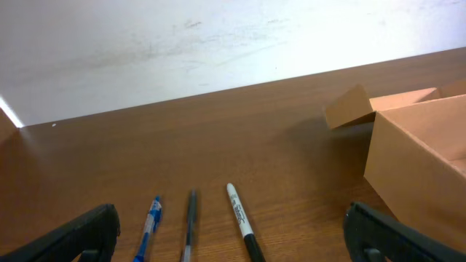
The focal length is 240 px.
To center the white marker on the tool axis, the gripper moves 2.1 centimeters right and 14.7 centimeters down.
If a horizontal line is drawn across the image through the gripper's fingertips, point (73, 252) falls below it.
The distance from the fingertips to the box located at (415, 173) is 21.2 centimeters.
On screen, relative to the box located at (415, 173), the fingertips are lower.
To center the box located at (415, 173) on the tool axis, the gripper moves 17.2 centimeters right and 6.0 centimeters down.
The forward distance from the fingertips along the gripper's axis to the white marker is 9.8 centimeters.
